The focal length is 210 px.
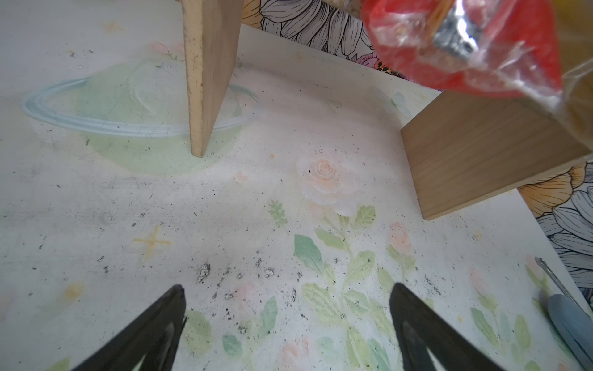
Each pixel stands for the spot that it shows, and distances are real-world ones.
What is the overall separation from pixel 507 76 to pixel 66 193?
334 mm

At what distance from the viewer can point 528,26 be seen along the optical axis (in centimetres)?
7.3

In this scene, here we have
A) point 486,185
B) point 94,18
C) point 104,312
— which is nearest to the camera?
point 104,312

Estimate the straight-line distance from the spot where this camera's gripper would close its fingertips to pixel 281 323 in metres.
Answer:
0.155

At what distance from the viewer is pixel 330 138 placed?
37.6 cm

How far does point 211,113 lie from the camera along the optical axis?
0.257 m

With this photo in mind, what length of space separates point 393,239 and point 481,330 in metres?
0.169

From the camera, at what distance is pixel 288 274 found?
0.244 metres

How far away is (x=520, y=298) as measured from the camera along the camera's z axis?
0.360 m

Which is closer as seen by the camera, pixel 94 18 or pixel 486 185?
pixel 486 185

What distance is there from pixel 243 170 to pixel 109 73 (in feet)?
0.714

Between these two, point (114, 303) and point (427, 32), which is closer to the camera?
point (427, 32)

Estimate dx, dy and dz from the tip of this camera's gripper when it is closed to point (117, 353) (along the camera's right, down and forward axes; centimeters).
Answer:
(-4.9, -0.4, -3.4)

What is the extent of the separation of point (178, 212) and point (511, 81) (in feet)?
0.885

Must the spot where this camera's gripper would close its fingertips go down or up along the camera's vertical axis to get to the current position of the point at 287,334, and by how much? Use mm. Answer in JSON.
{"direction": "down", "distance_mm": 101}

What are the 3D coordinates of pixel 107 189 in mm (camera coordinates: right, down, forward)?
(-193, 10, 220)

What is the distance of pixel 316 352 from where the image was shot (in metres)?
0.218

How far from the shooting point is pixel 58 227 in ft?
0.633

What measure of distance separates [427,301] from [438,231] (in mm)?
123

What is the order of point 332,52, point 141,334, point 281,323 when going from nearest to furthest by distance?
point 141,334 < point 281,323 < point 332,52

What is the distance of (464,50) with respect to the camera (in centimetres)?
7.6

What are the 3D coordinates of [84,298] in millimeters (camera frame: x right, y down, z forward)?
(-175, 96, 178)

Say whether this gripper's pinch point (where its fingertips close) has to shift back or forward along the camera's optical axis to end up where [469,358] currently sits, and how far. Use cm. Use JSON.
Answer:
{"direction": "back", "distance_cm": 3.7}

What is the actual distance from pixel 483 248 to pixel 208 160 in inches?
19.75

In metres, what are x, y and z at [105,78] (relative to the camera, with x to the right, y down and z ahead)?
(-0.245, -0.125, 0.277)

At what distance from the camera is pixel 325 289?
250 millimetres

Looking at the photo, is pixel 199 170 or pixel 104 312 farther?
pixel 199 170
